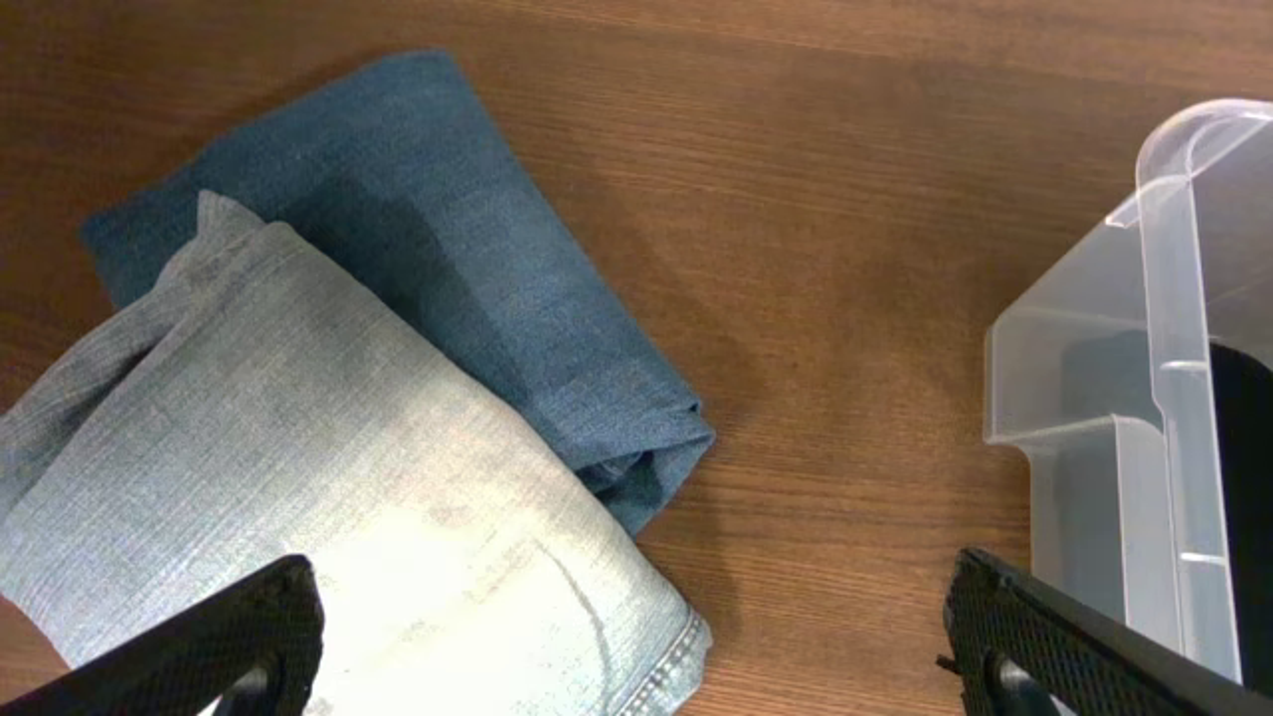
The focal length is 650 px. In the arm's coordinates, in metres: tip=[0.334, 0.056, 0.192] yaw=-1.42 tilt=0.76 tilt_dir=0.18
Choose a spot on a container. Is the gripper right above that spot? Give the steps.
Container: pixel (1160, 287)
Going straight down, the gripper lands at: (646, 573)
Gap right in the picture ≈ 0.143 m
Gap up in the picture ≈ 0.078 m
Picture right, in the arm's axes = (cos(yaw), sin(yaw)) = (cos(-1.42), sin(-1.42)) = (0.150, -0.989)
Picture up, in the arm's axes = (-sin(yaw), cos(yaw)) = (0.989, 0.150)
Move = gap right · picture right + gap up · picture up = 0.143 · (0.150, -0.989) + 0.078 · (0.989, 0.150) = (0.099, -0.130) m
Target = tip + move = (0.334, 0.056) + (0.099, -0.130) = (0.433, -0.074) m
Distance to move = √(0.099² + (-0.130)²) = 0.163 m
Lined up (within 0.02 m)? 0.163 ≥ 0.02, so no
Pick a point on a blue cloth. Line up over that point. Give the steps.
Blue cloth: pixel (378, 166)
Going straight down, the gripper lands at: (646, 573)
Gap right in the picture ≈ -0.121 m
Gap up in the picture ≈ 0.171 m
Picture right, in the arm's axes = (cos(yaw), sin(yaw)) = (cos(-1.42), sin(-1.42)) = (0.150, -0.989)
Picture up, in the arm's axes = (-sin(yaw), cos(yaw)) = (0.989, 0.150)
Move = gap right · picture right + gap up · picture up = -0.121 · (0.150, -0.989) + 0.171 · (0.989, 0.150) = (0.151, 0.145) m
Target = tip + move = (0.334, 0.056) + (0.151, 0.145) = (0.485, 0.201) m
Distance to move = √(0.151² + 0.145²) = 0.209 m
Lined up to begin with (within 0.02 m)? 0.209 ≥ 0.02, so no
